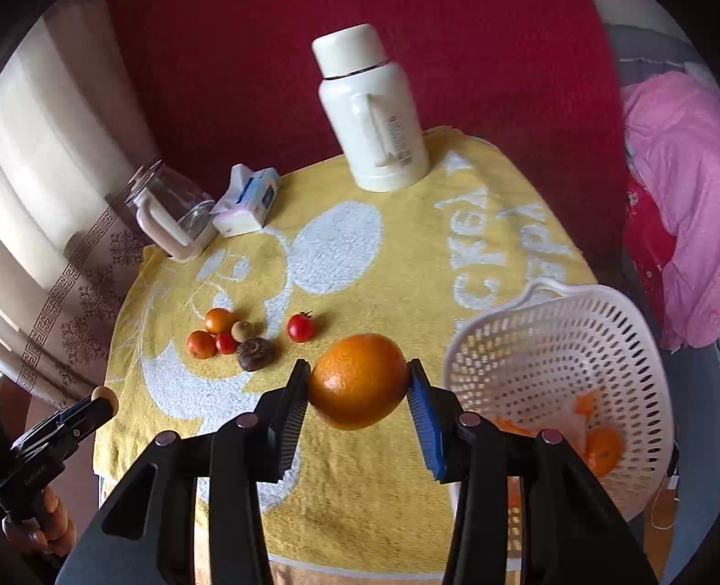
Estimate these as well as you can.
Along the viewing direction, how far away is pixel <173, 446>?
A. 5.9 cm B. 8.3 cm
A
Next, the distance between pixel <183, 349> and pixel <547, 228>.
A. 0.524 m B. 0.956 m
A
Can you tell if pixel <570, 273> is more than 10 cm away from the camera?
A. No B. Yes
B
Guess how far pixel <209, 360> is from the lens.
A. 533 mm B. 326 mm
B
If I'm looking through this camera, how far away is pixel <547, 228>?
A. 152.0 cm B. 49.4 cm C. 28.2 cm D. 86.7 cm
C
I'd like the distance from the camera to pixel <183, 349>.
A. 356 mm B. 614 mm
A
